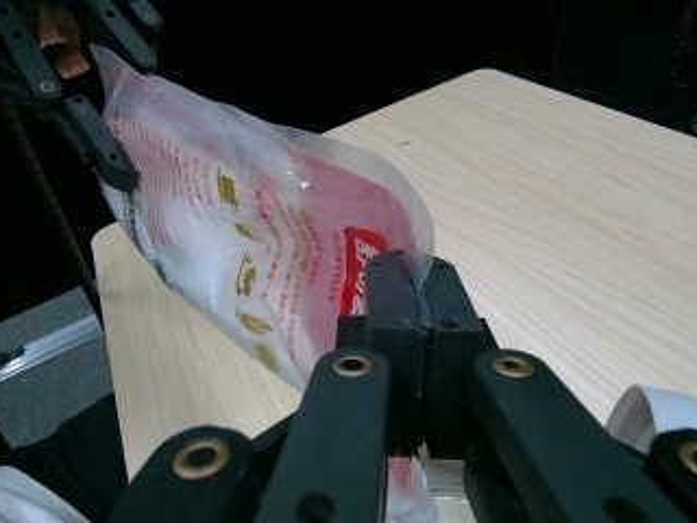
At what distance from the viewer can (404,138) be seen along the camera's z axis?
1.944ft

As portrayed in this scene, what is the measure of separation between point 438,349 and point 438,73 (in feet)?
5.391

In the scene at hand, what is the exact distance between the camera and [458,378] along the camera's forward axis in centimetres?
7.9

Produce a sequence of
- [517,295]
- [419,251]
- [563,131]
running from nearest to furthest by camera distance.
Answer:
[419,251]
[517,295]
[563,131]

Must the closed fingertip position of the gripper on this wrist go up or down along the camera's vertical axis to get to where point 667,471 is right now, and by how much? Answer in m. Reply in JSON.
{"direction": "down", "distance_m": 0.017}

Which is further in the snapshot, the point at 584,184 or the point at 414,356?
the point at 584,184

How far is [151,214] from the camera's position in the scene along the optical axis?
8.15 inches

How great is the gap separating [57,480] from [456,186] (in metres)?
0.455

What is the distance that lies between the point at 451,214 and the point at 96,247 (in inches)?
15.70

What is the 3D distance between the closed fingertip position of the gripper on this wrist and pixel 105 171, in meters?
0.152

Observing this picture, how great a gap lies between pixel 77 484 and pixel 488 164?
1.618 ft

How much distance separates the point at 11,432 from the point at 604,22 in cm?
194.6

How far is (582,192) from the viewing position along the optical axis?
17.52 inches

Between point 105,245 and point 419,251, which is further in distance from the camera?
point 105,245

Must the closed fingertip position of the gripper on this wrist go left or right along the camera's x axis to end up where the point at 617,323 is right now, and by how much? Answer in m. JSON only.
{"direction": "right", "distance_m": 0.180}

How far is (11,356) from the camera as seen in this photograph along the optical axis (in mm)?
1331

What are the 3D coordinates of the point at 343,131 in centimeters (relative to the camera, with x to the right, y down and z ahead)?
(-0.6, -17.4, 63.7)

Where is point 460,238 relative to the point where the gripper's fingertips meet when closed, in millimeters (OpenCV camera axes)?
(91, -28, 320)

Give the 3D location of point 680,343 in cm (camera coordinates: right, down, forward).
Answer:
(22.5, 5.5, 31.0)

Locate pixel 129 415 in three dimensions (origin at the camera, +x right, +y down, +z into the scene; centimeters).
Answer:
(-16.5, 11.6, 36.2)

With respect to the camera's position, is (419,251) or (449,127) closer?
(419,251)

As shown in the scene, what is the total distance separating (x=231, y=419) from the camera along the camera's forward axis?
0.340 meters

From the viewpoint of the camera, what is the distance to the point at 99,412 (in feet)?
1.609

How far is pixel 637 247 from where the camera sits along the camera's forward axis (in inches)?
14.97

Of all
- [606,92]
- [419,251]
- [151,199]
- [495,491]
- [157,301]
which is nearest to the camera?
[495,491]

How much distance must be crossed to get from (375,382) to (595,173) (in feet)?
1.567

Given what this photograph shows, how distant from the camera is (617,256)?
378 millimetres
